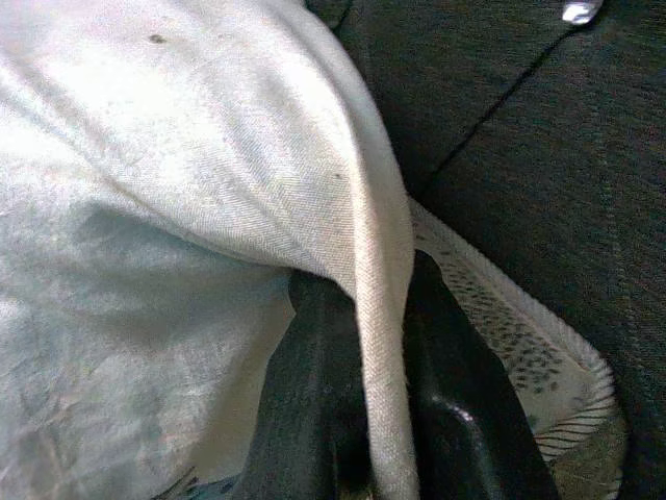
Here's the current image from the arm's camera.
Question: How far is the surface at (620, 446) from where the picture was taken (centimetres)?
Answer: 20.6 cm

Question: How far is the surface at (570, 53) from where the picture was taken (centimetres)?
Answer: 20.4 cm

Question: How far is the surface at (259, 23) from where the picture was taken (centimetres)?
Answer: 10.0 cm

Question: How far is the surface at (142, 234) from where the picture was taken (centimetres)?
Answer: 8.2 cm

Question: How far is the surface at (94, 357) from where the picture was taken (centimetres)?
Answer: 8.9 cm

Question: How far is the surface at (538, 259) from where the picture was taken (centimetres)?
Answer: 25.4 cm

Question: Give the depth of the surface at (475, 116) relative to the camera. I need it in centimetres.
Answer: 27.7 cm

